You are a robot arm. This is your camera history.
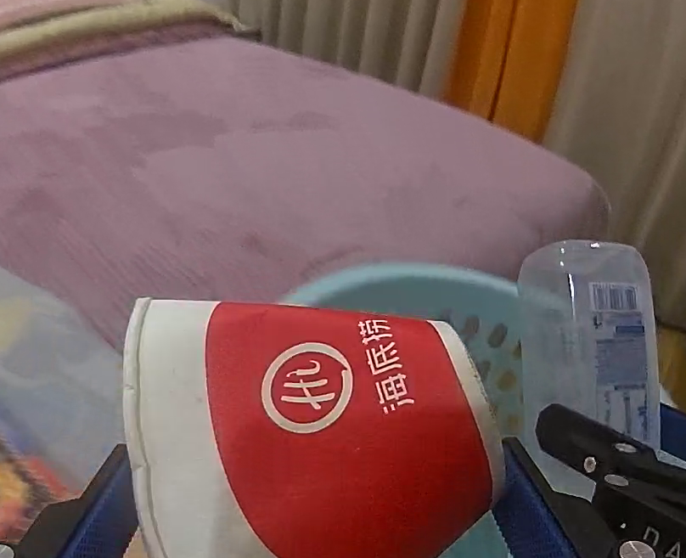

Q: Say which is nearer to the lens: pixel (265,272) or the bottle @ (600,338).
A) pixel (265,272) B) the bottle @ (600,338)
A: B
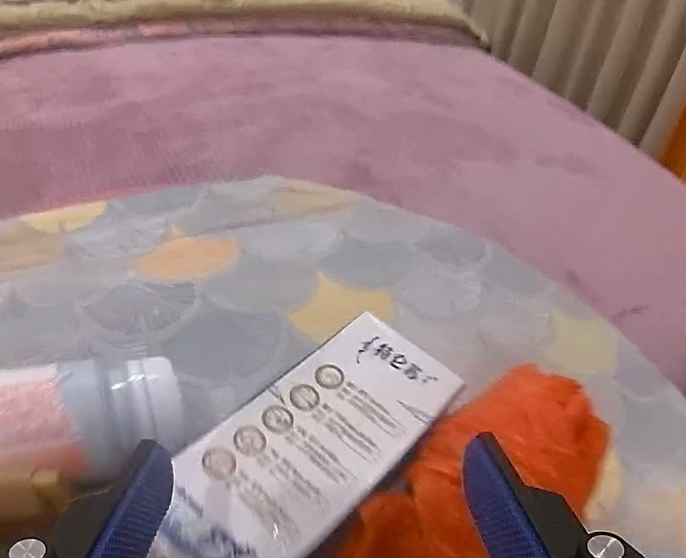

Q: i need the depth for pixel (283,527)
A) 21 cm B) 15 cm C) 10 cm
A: B
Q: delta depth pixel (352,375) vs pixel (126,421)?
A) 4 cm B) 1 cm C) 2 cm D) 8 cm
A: A
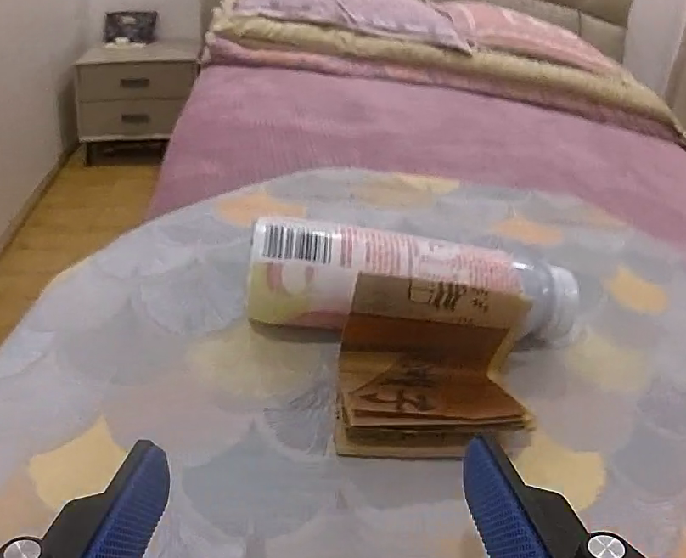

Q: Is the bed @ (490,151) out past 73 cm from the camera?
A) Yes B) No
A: A
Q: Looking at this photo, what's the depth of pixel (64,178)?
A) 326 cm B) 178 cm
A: B
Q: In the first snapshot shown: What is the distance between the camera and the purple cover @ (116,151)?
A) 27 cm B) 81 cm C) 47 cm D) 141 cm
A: B
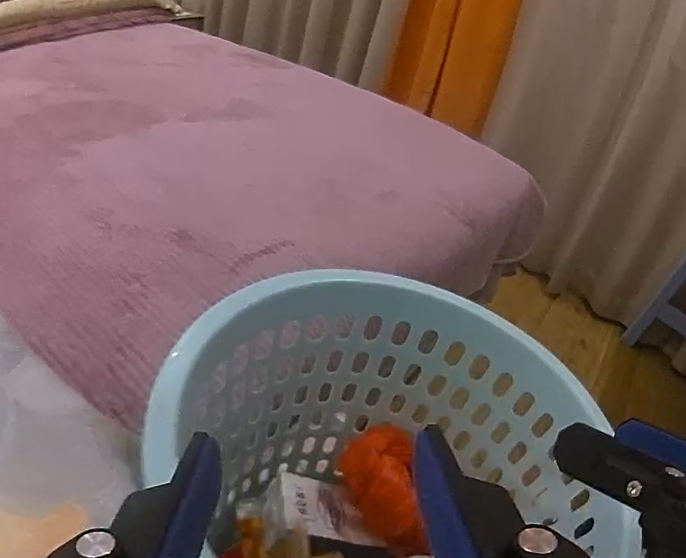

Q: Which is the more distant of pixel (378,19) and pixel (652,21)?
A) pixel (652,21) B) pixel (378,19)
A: B
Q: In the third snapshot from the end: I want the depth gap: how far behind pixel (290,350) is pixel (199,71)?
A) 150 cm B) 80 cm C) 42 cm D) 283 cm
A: B
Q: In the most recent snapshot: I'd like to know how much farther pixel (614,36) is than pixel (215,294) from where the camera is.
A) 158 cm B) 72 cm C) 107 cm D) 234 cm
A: B
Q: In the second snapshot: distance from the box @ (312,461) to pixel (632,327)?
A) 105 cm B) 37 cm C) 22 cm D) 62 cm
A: D
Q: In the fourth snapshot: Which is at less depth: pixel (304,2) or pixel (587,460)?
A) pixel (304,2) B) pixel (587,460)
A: B
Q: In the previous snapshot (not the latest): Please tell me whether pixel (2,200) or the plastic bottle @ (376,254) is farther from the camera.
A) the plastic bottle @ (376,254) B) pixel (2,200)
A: B
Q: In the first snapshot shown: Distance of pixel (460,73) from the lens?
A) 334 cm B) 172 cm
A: B
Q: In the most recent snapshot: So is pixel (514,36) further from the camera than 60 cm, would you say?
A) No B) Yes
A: B
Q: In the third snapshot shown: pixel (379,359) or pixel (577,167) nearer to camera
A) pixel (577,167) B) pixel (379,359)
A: B
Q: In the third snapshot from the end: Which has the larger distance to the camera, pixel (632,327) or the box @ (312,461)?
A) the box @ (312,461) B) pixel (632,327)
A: B
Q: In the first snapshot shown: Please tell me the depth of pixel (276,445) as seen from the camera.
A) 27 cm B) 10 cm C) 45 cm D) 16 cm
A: B
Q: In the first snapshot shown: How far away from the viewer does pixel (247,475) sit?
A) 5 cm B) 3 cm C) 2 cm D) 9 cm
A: D
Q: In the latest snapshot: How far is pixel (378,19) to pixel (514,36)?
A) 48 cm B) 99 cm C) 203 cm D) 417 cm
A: A
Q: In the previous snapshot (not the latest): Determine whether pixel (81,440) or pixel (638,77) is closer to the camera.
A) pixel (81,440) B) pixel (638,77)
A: A
